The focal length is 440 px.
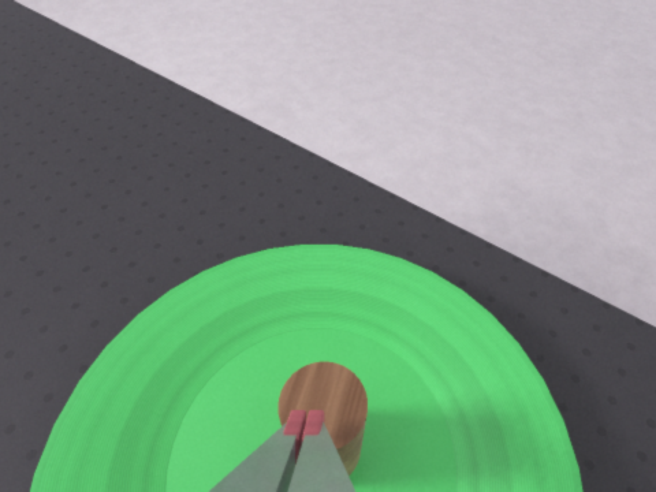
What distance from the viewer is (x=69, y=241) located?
290 millimetres

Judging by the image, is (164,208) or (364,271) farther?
(164,208)

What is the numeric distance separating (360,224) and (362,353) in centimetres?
9.7

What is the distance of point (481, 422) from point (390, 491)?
0.173 ft

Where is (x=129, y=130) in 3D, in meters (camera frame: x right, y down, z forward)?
(-0.163, -0.095, 0.366)

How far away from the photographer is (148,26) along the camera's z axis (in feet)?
7.307

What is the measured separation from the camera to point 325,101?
70.55 inches

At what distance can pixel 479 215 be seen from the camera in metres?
1.373

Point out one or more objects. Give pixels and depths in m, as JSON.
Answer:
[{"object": "plate", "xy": [286, 319], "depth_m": 0.243}, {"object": "cylinder", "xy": [336, 403], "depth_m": 0.159}]

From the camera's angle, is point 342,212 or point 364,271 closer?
point 364,271

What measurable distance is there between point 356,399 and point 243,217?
174 millimetres

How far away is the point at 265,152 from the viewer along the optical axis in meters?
0.347

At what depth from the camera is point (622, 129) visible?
5.459 ft

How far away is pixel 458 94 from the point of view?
5.981 feet

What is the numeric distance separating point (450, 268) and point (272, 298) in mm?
112

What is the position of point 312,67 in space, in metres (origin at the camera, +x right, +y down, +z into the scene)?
(-0.067, -0.804, 1.969)

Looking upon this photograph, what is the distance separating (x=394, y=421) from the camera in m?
0.208
